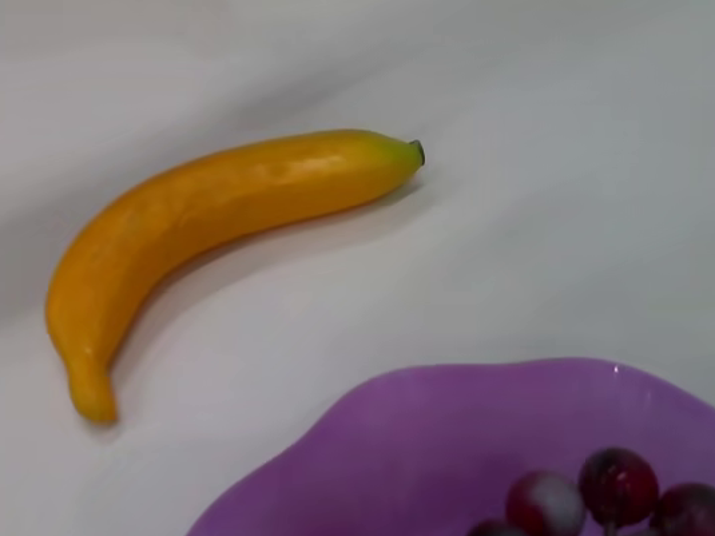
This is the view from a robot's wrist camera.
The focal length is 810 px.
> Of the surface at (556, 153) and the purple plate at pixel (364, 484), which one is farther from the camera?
the surface at (556, 153)
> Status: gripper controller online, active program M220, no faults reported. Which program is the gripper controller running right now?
Program M220.
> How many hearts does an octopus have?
An octopus has three hearts.
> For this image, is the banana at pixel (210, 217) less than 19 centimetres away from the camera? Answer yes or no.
no
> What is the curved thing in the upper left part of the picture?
It looks like a banana, possibly a toy one.
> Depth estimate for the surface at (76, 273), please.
33.8 centimetres
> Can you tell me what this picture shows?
A yellow-orange banana lies on a white surface near a wavy-edged purple dish holding some dark red, grape-like fruit.
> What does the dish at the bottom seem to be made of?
It seems to be made of smooth, shiny plastic.
